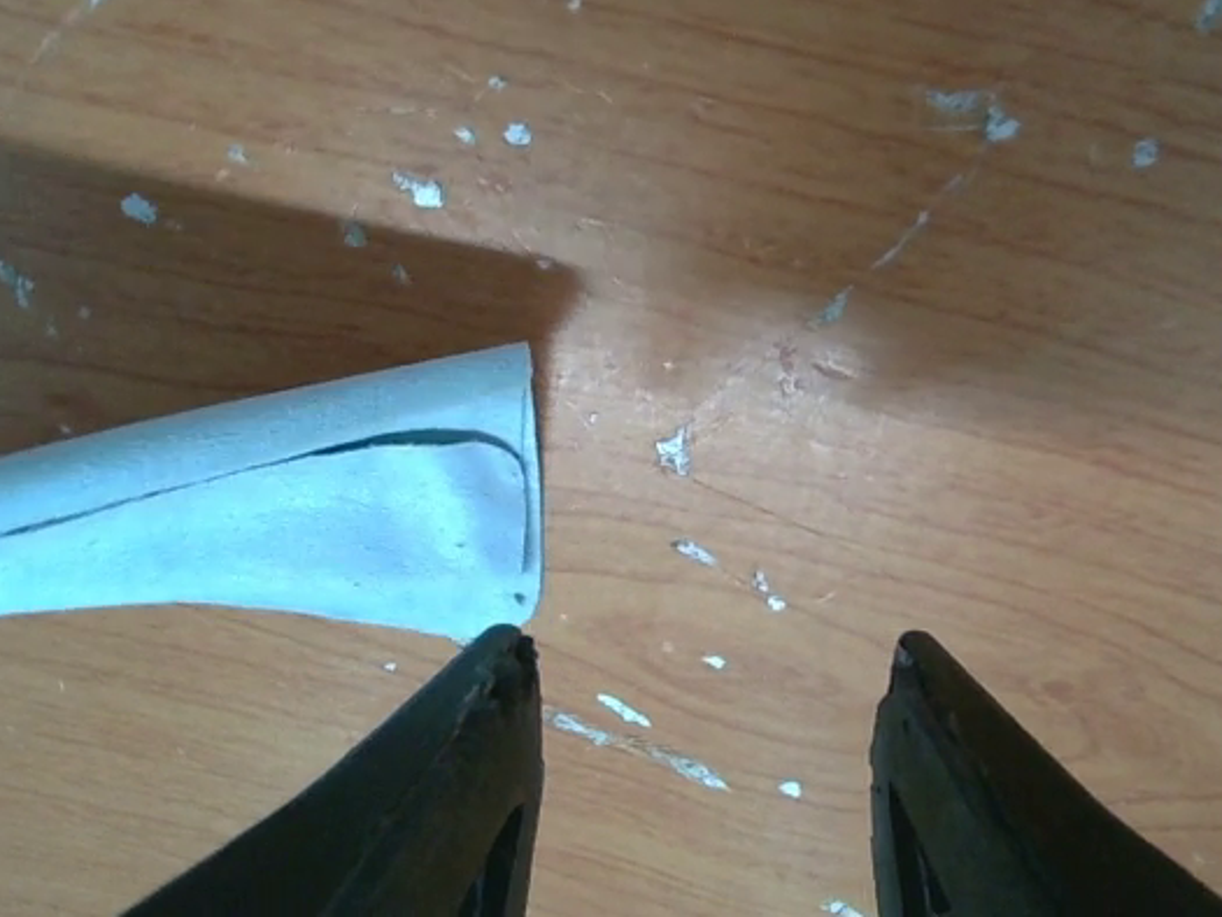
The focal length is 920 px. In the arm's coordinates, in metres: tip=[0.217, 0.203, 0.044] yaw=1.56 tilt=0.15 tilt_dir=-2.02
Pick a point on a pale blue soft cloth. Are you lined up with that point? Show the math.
Pale blue soft cloth: at (375, 496)
Going straight down, the gripper lands at: (747, 480)
Offset right in the image ≈ -0.054 m
Offset up in the image ≈ -0.003 m
Image right, in the arm's axes = (cos(yaw), sin(yaw)) = (cos(1.56), sin(1.56)) = (0.011, 1.000)
Image up, in the arm's axes = (-sin(yaw), cos(yaw)) = (-1.000, 0.011)
Move = offset right · image right + offset up · image up = -0.054 · (0.011, 1.000) + (-0.003) · (-1.000, 0.011) = (0.002, -0.054) m
Goal = tip + move = (0.217, 0.203) + (0.002, -0.054) = (0.219, 0.149) m
Length of the move = √(0.002² + (-0.054)²) = 0.054 m
Lined up (within 0.02 m)? 0.054 ≥ 0.02, so no
